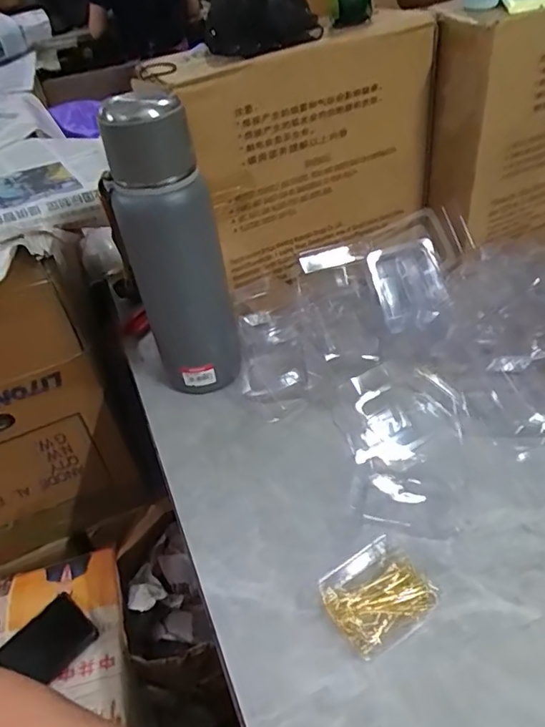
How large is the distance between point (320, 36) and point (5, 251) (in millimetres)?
361

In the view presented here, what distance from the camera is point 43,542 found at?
2.753 feet

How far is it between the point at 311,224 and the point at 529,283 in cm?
24.2

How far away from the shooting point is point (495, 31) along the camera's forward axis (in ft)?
1.596

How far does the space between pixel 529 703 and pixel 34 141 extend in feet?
2.800

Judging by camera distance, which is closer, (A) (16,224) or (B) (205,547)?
(B) (205,547)

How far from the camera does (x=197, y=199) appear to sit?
1.391 feet

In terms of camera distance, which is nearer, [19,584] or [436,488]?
[436,488]

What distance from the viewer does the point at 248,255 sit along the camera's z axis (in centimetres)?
58.4

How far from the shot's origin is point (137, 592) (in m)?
0.684

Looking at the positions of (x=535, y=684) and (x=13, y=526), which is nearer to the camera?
(x=535, y=684)

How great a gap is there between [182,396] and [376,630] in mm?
303

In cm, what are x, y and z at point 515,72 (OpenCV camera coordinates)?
(23.5, -28.1, 51.5)

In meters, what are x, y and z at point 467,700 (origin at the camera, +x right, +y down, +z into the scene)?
(0.120, 0.207, 0.328)

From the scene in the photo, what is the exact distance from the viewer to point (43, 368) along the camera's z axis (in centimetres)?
63.8

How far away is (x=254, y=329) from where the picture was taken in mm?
592

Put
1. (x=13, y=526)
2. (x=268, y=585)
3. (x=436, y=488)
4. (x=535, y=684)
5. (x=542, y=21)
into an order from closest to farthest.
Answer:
1. (x=535, y=684)
2. (x=268, y=585)
3. (x=436, y=488)
4. (x=542, y=21)
5. (x=13, y=526)

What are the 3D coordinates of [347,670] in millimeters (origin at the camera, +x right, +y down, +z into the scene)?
(48, 198, 345)

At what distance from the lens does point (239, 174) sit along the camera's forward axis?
52.6 cm

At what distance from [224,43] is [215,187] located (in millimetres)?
134

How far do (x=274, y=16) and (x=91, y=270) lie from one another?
400 millimetres

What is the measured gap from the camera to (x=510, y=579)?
0.380 m

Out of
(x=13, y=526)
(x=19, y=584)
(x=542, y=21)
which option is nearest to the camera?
(x=542, y=21)
